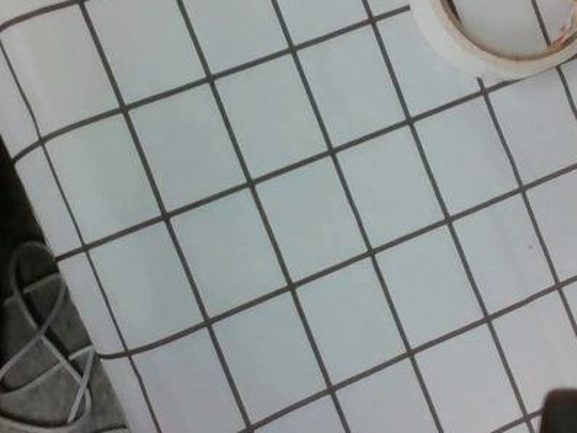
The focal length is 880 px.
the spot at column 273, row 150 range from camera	15.4 inches
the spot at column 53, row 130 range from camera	14.5 inches
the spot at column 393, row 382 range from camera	15.8 inches
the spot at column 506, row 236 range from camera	16.5 inches
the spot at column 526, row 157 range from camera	16.7 inches
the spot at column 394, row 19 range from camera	16.1 inches
